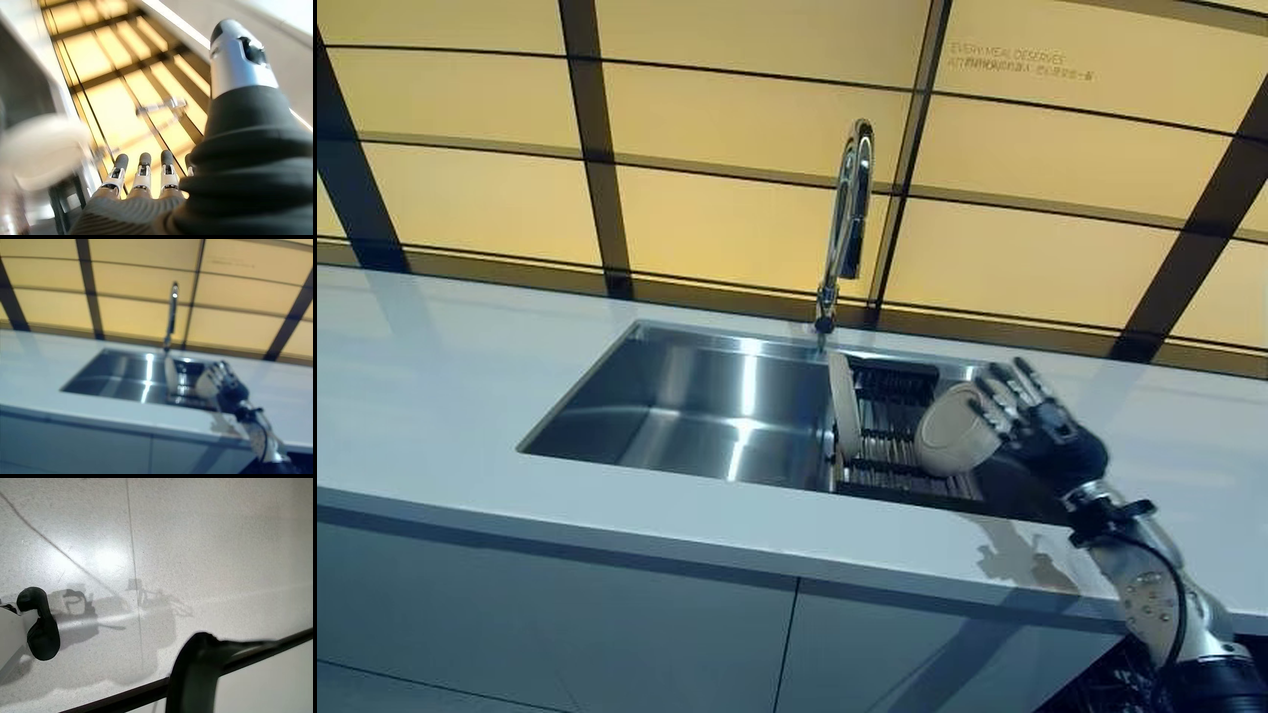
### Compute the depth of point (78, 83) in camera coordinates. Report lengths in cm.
Maybe 73.0cm.

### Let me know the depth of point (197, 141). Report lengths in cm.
About 59.6cm.

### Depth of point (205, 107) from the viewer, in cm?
Somewhere near 67.4cm.

